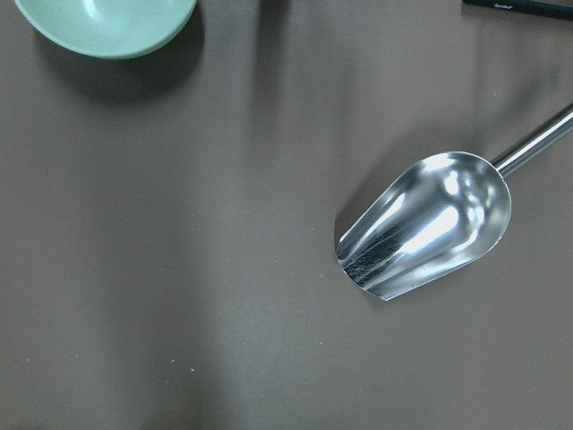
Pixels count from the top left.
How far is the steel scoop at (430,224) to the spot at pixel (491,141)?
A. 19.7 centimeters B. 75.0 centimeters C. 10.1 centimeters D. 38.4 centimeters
C
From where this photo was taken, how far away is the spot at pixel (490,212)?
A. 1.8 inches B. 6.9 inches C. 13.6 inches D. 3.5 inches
C
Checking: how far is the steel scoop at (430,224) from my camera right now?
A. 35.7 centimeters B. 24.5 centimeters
A
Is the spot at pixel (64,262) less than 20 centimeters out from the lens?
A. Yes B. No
B
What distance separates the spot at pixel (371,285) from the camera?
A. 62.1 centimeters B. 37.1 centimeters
B
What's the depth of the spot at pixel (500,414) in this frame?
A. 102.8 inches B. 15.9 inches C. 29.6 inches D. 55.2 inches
B
